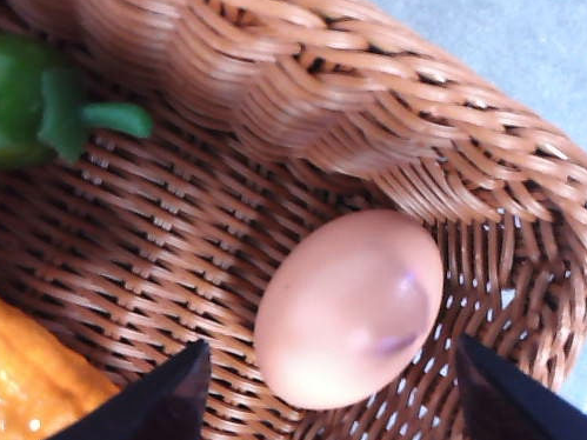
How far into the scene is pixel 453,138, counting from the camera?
0.115 m
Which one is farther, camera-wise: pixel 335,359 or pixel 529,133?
pixel 335,359
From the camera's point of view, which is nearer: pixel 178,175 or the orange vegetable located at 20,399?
the orange vegetable located at 20,399
